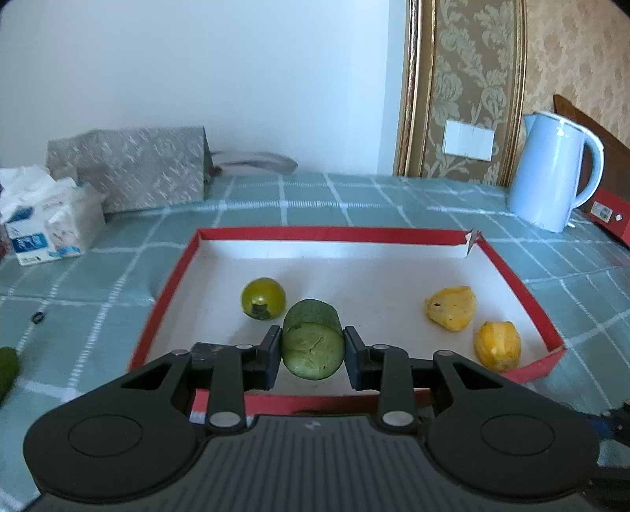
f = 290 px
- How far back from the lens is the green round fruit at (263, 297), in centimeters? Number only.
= 21.4
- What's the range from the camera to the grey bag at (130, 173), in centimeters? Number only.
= 37.8
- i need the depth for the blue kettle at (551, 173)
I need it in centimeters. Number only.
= 42.2
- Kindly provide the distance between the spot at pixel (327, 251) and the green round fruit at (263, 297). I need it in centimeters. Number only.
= 11.8
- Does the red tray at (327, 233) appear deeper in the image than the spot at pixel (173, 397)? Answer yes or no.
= Yes.
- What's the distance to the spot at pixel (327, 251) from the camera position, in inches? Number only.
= 12.3
